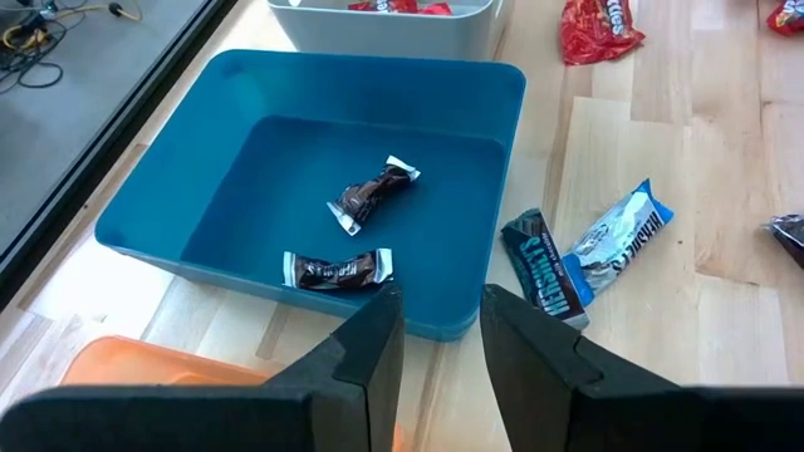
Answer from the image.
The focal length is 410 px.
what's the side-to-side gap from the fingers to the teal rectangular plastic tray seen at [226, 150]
Left: 16.8 centimeters
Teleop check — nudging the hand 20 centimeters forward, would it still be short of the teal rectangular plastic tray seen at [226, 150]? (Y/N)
Y
